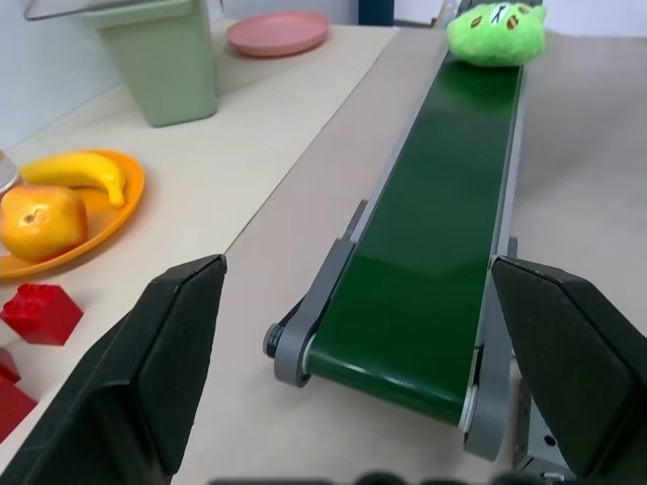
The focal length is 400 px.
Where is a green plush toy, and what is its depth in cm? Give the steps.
Pixel: (495, 33)
Edge pixels: (447, 32), (544, 35)
Size in the image = sqrt((544 - 447)^2 + (35 - 32)^2) = 97 px
Real size ≈ 9.6 cm
Depth = focal length * real size / size in the image = 400 * 9.6 / 97 = 39.6 cm
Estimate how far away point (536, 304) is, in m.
0.08
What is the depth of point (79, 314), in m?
0.31
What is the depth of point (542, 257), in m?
0.32
